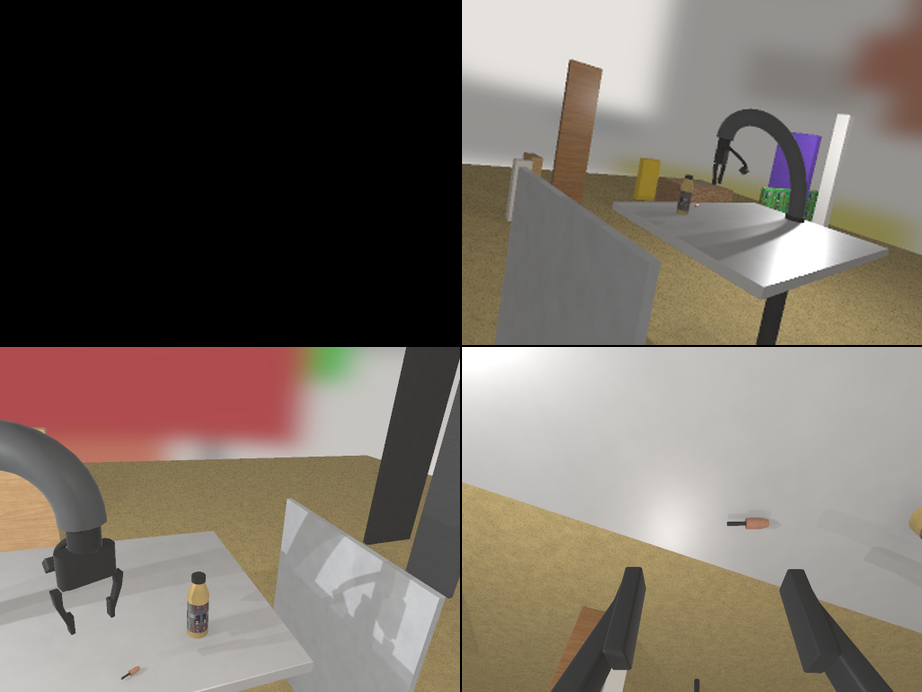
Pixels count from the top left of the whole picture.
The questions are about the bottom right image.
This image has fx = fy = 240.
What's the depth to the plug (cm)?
Roughly 22.3 centimetres from the viewpoint.

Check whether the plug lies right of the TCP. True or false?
true

